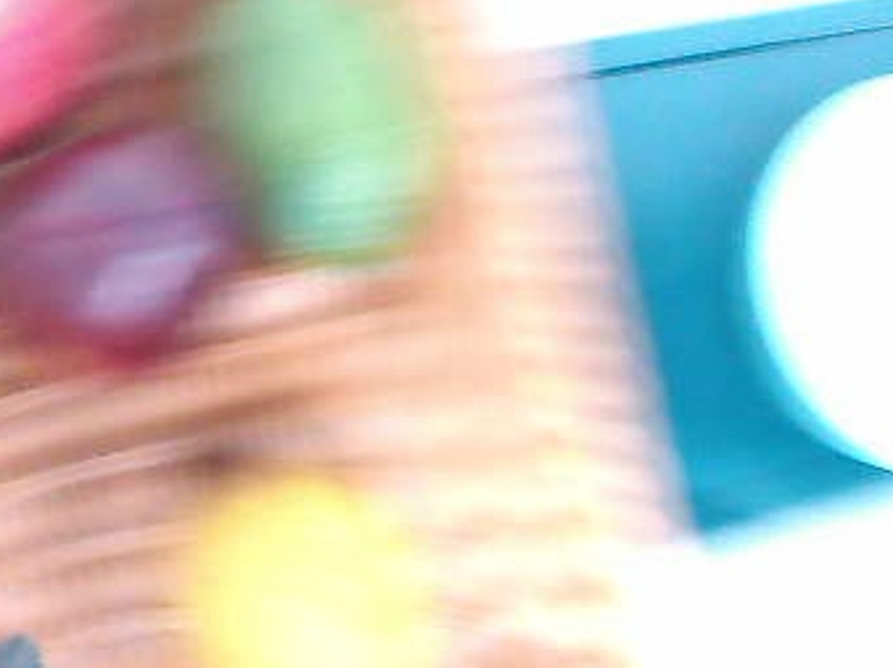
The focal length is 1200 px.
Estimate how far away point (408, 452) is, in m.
0.345
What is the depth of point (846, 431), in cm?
37.4
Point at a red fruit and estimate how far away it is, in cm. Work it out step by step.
Position in the image: (117, 228)
Endpoints: (37, 335), (192, 138)
Apparent span = √((192 - 37)² + (335 - 138)²) = 251 px
Real span ≈ 6.4 cm
Distance = focal length × real span / apparent span = 1200 × 6.4 / 251 = 30.6 cm
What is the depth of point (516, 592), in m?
0.315
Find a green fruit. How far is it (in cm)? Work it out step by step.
Position in the image: (318, 96)
Endpoints: (227, 152), (423, 80)
Apparent span = √((423 - 227)² + (152 - 80)²) = 209 px
Real span ≈ 5.6 cm
Distance = focal length × real span / apparent span = 1200 × 5.6 / 209 = 32.2 cm
